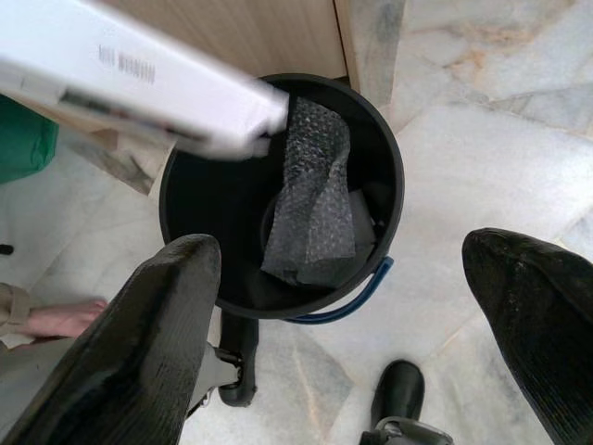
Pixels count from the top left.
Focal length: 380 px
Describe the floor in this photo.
The floor is covered in pale, marble-look tiles with grey and brownish veining.
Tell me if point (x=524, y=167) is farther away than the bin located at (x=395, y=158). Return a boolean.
true
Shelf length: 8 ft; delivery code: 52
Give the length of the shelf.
8 ft
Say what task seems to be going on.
A white box-like item seems to be being dropped or placed into a black bin.
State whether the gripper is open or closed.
Open
